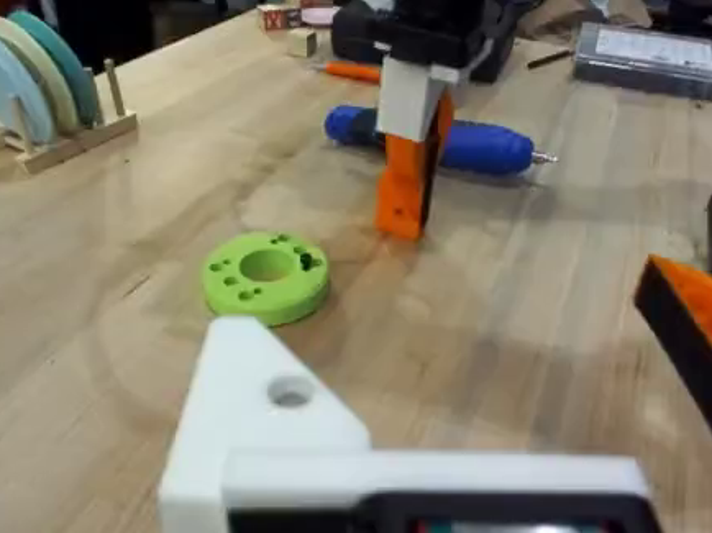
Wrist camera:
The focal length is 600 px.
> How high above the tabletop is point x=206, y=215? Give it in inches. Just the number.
0.0
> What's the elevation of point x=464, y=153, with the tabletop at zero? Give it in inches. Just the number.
1.0
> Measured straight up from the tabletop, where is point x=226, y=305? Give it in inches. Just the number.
0.7
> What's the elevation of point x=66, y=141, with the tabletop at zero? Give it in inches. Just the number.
0.6
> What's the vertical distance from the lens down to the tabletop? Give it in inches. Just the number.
11.2
